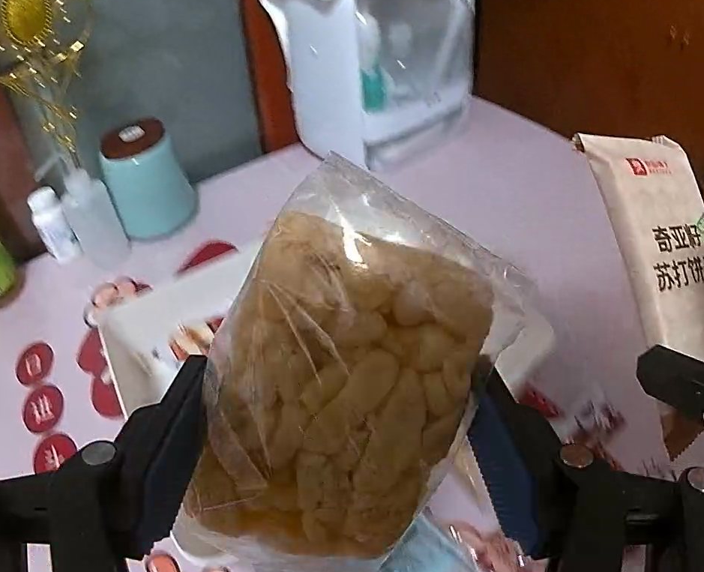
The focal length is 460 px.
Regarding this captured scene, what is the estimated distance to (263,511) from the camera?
0.095 m

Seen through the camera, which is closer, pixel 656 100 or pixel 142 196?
pixel 142 196

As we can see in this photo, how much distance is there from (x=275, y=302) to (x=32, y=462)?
1.357ft

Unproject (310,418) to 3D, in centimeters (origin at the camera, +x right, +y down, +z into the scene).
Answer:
(-0.9, 2.9, 9.7)

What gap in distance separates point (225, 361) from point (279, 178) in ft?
1.892

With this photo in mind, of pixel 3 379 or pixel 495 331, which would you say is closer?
pixel 495 331

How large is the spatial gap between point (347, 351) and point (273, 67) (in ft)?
2.062

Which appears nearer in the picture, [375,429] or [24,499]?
[24,499]

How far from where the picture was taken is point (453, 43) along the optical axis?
0.580 metres

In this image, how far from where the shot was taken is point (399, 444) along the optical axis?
3.84 inches

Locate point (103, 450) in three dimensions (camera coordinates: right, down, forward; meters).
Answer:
(-0.045, 0.031, 0.072)

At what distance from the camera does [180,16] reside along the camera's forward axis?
512 millimetres

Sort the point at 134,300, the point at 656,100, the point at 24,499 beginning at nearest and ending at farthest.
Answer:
the point at 24,499, the point at 134,300, the point at 656,100

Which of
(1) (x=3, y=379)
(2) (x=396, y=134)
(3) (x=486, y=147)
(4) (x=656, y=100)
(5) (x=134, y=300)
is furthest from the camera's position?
(4) (x=656, y=100)

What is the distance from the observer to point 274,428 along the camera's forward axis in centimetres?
9.7

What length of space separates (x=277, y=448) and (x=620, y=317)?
1.535ft

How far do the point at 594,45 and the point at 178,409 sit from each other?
2124mm

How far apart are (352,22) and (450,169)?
272mm

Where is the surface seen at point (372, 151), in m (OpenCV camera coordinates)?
(0.027, -0.175, 0.587)

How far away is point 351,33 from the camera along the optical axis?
45.9 centimetres

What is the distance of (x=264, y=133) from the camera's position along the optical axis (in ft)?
2.293

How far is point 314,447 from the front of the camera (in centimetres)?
9.6

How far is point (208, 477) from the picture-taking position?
0.317 feet
